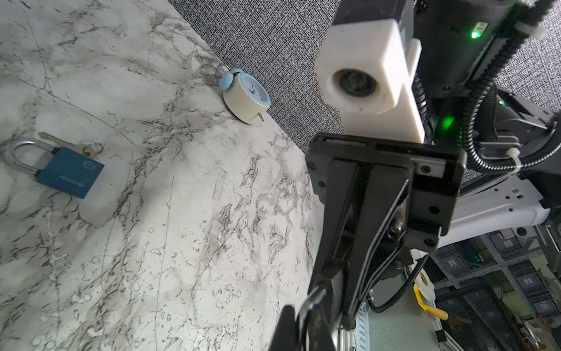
The camera is separated from the blue padlock at (68, 171) by 235 mm.
Between the point at (389, 28) and the point at (63, 230), the one that lies farther from the camera is the point at (63, 230).
The distance from the camera to the point at (155, 304) is 240 mm.
The distance of the point at (389, 28) from the point at (62, 131) is about 308 mm.
Measured from the camera, the point at (434, 1) is 152 mm away.
In camera coordinates, the point at (323, 143) has a depth of 174 mm.
From the viewpoint of this photo, the point at (206, 134) is 409 mm away.
